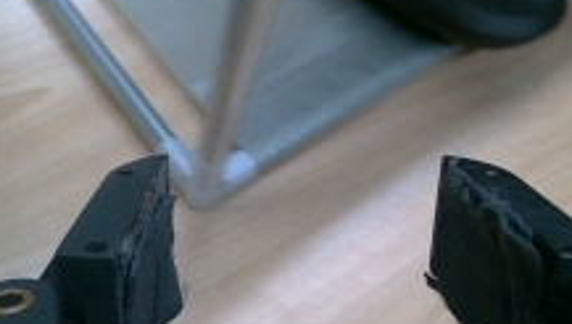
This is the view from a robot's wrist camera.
Operator: how far away is the surface at x=536, y=177 from the surface at x=151, y=127
Measure in cm.
Robot: 17.0 cm
Operator: I'd like the distance from the camera to the surface at x=193, y=125. Measure in cm.
Robot: 22.2 cm
Operator: Say how far the surface at x=228, y=48 is from the surface at x=127, y=38. Measure in cm.
Robot: 11.4 cm
Operator: Is it the case that the surface at x=536, y=177 lies farther from the camera than the surface at x=228, y=48? (yes/no)
Robot: Yes
Operator: What's the camera's distance to the surface at x=362, y=241? Measure in cm.
Robot: 22.1 cm
Operator: Please identify which of the surface at x=151, y=127 and the surface at x=325, y=56 is nearest the camera.
Robot: The surface at x=151, y=127
Operator: Depth reading at the surface at x=127, y=38? Measure in cm.
Robot: 23.5 cm
